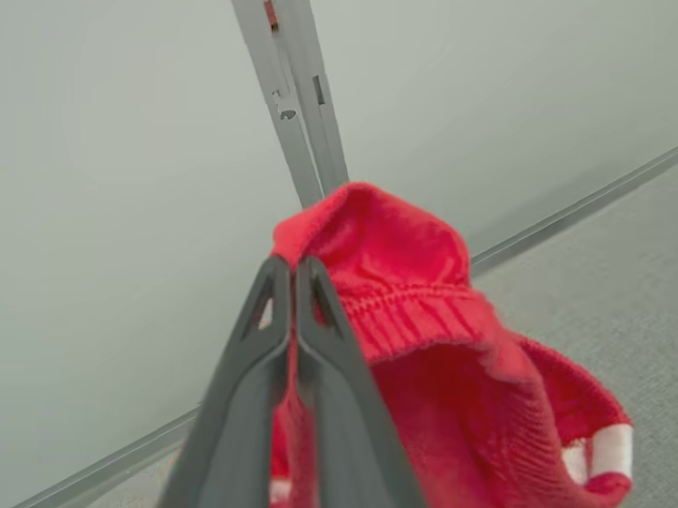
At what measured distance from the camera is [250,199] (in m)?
0.551

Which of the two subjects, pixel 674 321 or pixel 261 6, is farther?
pixel 261 6

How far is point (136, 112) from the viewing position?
1.436ft

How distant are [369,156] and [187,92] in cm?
24.8

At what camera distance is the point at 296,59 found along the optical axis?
48.9 cm

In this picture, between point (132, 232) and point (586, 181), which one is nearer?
point (132, 232)

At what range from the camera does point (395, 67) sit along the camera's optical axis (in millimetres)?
547

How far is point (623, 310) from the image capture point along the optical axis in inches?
15.34

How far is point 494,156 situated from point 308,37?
34.5cm

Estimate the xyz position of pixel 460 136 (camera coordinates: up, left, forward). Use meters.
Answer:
(0.162, -0.164, 0.647)

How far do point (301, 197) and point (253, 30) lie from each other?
20.7 centimetres

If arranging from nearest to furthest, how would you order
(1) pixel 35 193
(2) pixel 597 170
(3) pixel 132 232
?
(1) pixel 35 193 → (3) pixel 132 232 → (2) pixel 597 170

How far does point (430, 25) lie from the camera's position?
538 millimetres

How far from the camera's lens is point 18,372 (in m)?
0.529

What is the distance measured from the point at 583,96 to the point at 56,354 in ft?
2.687

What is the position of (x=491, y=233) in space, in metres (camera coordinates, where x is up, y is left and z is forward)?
(0.034, -0.247, 0.786)

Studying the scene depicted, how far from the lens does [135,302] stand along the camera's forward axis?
0.553 m
